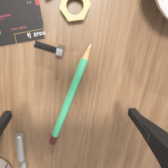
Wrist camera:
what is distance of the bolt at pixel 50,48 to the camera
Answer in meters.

The bolt at pixel 50,48 sits about 0.157m away.

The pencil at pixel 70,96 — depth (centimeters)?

Depth: 17.7cm.

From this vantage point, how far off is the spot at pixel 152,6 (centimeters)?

About 16.2cm from the camera.

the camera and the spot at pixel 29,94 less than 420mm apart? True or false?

true

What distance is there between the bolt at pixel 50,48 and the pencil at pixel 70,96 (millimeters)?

Close to 59mm.

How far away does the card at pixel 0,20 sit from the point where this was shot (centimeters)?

That's 15.0cm.

